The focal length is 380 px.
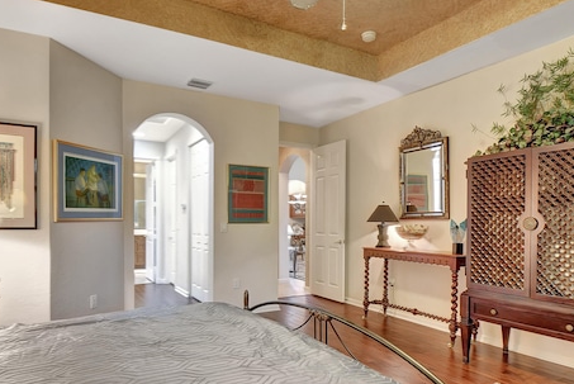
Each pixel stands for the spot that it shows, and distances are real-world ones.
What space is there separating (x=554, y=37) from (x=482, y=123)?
2.87 ft

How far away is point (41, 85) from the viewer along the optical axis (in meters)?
3.11

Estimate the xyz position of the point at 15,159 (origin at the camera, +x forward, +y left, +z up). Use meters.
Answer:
(3.01, 2.13, 0.25)

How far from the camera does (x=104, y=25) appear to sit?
3.00 meters

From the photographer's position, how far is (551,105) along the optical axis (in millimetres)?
3217

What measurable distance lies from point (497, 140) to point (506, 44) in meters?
0.82

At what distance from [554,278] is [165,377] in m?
2.67

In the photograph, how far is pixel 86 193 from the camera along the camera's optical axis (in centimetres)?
354

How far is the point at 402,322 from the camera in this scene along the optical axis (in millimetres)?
4272

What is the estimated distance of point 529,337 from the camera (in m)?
3.20

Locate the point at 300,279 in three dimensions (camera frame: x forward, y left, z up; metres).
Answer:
(7.77, -0.29, -1.81)

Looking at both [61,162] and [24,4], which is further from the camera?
[61,162]

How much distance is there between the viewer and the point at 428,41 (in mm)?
3616

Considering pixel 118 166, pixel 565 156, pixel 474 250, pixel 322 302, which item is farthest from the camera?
pixel 322 302

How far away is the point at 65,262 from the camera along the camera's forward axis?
10.8 ft

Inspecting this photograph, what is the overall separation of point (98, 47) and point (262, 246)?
2.76 metres

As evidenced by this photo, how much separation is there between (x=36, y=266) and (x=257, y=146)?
274cm

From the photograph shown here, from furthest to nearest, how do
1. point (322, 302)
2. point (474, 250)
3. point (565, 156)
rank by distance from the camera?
point (322, 302), point (474, 250), point (565, 156)

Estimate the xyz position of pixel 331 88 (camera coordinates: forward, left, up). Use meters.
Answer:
(4.36, -0.50, 1.16)

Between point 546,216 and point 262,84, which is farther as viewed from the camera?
point 262,84

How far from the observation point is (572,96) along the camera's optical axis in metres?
2.98

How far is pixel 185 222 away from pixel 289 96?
101 inches

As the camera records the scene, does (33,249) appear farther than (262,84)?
No
